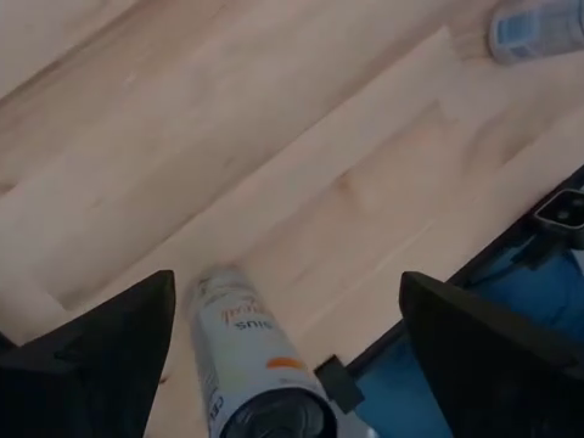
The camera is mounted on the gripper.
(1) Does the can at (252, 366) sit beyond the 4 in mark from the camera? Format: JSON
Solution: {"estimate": true}
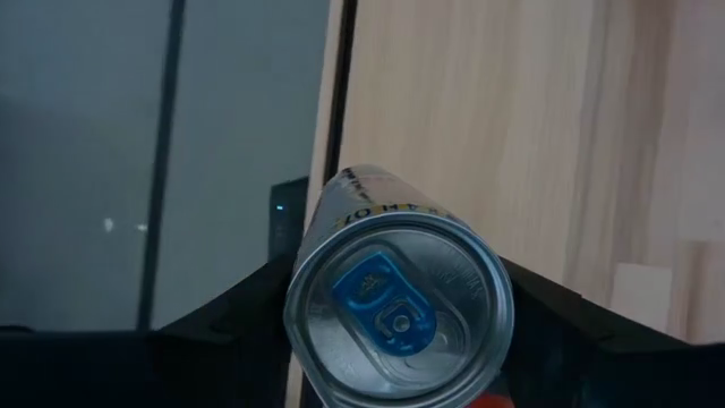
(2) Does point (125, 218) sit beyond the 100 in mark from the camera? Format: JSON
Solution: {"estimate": false}
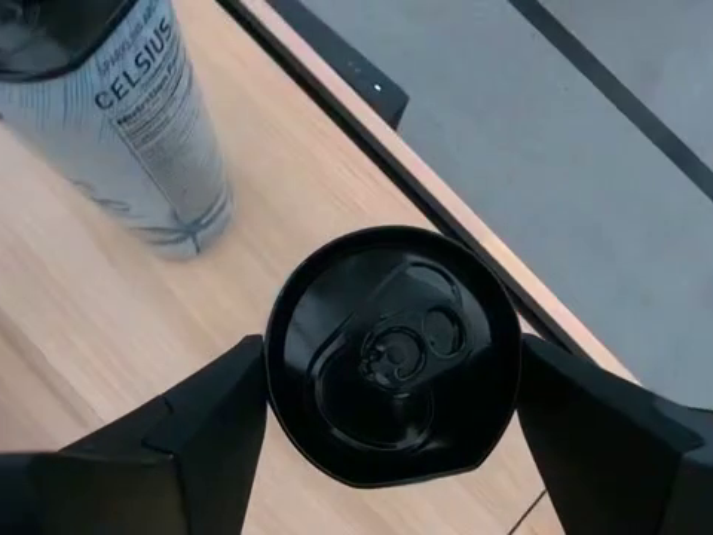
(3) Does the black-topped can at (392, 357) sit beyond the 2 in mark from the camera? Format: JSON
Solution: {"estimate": true}
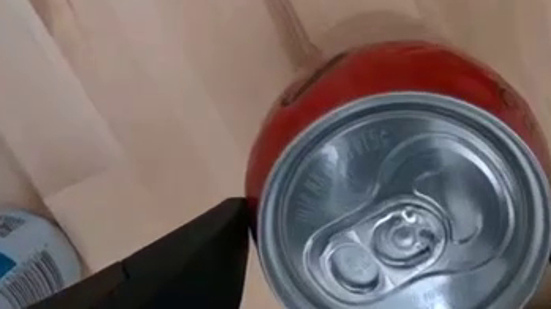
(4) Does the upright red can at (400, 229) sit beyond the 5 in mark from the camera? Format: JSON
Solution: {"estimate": false}
